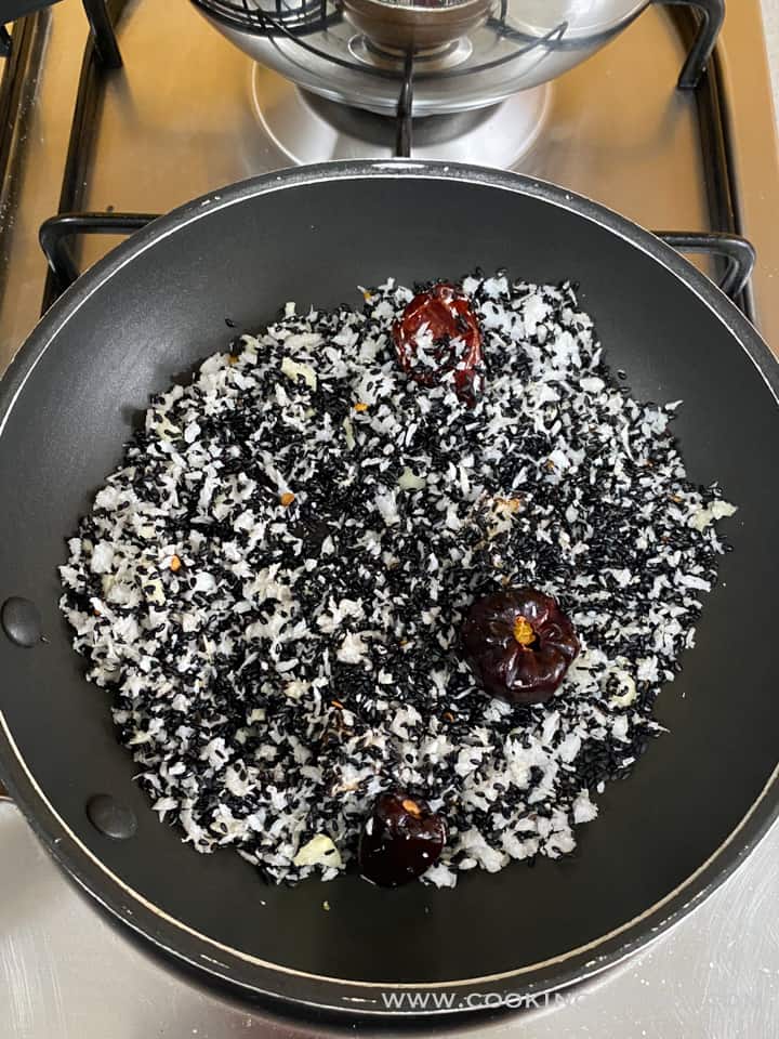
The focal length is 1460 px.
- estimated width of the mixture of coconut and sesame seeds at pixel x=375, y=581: 190 mm
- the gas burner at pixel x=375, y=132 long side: 101 mm
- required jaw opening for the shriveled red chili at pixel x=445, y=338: 27 mm
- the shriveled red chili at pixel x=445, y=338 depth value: 457 mm
